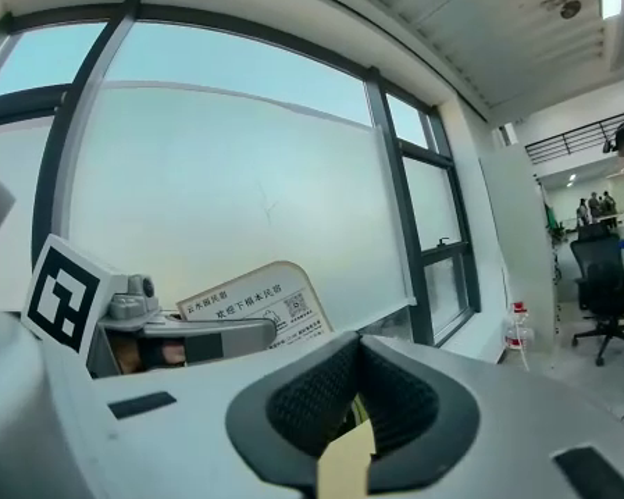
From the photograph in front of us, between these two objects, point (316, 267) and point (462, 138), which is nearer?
point (316, 267)

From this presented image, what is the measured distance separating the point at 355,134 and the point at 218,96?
801 millimetres

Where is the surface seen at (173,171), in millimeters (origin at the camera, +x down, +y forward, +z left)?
(-290, 757, 560)

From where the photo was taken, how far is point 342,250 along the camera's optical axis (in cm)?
105.5

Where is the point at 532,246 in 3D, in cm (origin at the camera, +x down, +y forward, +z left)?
(1.6, 108.2, -170.0)

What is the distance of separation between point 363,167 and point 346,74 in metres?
0.821

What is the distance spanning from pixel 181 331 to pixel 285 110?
3.796 ft

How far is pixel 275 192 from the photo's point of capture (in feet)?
3.077

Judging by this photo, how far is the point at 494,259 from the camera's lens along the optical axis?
4.525 feet

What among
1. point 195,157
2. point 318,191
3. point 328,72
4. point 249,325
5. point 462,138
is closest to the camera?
point 249,325

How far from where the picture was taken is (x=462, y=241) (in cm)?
158.0

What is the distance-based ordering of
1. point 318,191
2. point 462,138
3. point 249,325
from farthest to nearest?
point 462,138, point 318,191, point 249,325

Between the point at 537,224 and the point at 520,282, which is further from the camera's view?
the point at 520,282

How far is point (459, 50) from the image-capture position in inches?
44.23

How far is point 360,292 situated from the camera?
1.076 m

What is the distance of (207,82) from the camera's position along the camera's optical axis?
0.829 m

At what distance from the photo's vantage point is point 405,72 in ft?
4.187

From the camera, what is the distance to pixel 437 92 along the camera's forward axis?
145.4 cm

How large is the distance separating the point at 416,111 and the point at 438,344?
7.101ft

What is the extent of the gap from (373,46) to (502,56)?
4.870 ft

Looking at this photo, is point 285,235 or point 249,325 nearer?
point 249,325

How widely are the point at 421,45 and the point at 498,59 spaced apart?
1023 millimetres

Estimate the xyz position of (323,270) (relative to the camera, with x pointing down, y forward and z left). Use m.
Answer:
(0.099, 0.998, -0.051)
